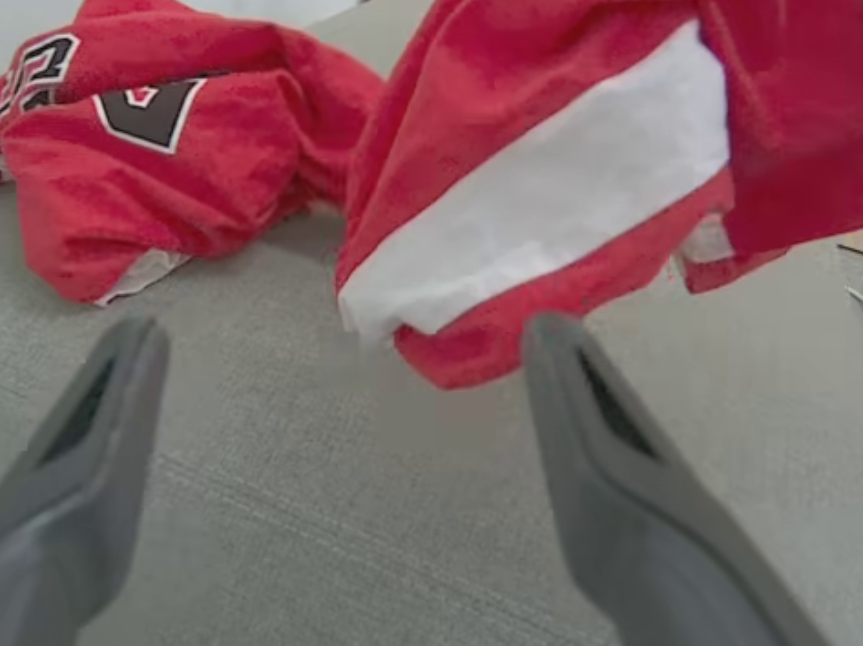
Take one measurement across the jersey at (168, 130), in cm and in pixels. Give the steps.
Actual span: about 15.9 cm
Endpoints: (23, 253), (290, 29)
Span in pixels = sqrt((290 - 23)^2 + (253 - 29)^2) = 349 px
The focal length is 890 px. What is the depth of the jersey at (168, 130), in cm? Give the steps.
Depth = focal length * actual span / span in pixels = 890 * 15.9 / 349 = 40.5 cm
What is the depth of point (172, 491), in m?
0.354
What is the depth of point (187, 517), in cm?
35.0
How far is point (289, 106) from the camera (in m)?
0.423
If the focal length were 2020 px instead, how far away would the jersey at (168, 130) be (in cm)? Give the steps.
Depth = focal length * actual span / span in pixels = 2020 * 15.9 / 349 = 92.0 cm
